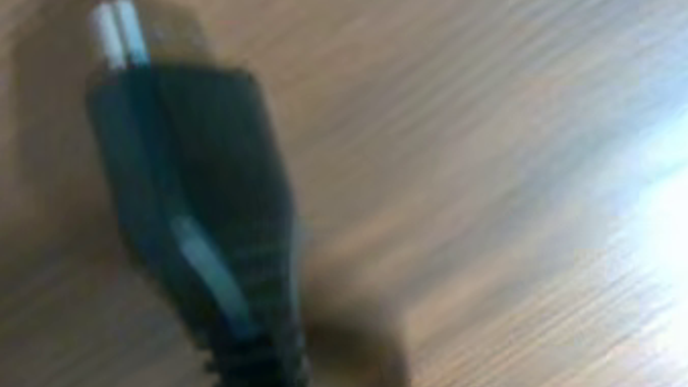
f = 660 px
the spot at pixel x=599, y=306 depth from viewpoint (inches) ... 4
the spot at pixel x=393, y=223 camera depth (inches) ... 4
the spot at pixel x=395, y=265 observed depth (inches) ... 4
